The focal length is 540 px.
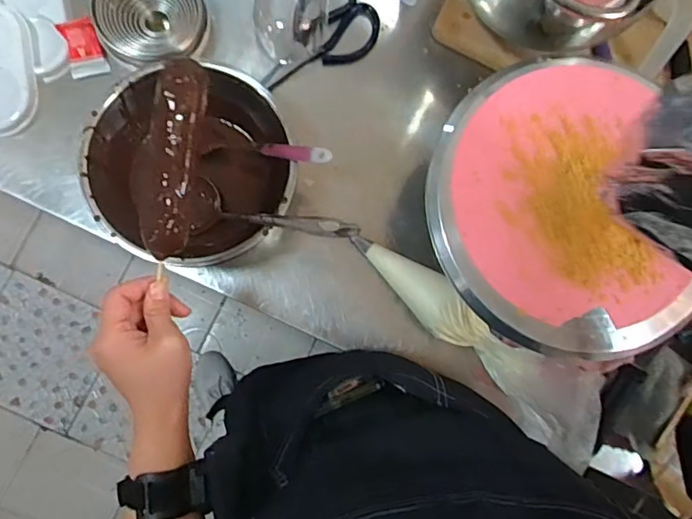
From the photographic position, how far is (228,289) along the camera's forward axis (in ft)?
1.99

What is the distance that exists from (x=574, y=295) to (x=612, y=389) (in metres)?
0.17

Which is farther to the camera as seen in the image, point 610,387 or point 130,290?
point 610,387

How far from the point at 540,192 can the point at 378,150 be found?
0.27 meters

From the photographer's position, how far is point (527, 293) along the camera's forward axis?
50.5 cm

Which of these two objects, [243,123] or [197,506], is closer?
[197,506]

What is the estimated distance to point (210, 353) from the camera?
52.35 inches

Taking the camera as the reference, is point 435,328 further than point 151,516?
Yes

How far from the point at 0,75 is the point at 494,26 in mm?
550

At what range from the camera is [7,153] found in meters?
0.61

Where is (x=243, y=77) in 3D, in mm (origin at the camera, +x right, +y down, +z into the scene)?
(-104, -184, 551)

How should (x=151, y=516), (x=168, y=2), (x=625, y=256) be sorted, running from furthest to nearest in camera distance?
1. (x=168, y=2)
2. (x=625, y=256)
3. (x=151, y=516)

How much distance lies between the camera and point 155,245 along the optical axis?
422 mm

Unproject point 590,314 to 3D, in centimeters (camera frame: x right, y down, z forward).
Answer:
(22.5, 5.1, 50.1)

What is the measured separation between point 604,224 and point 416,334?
0.740 ft

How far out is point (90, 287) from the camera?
1330 mm

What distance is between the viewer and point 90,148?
0.54 m

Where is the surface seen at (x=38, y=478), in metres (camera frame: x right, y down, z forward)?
(-0.707, 0.504, 1.249)

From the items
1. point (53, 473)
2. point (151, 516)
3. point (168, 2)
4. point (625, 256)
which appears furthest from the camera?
point (53, 473)

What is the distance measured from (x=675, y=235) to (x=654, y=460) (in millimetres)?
311

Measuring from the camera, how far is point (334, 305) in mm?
611

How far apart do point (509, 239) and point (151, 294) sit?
1.048 feet

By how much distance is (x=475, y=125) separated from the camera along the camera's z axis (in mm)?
511
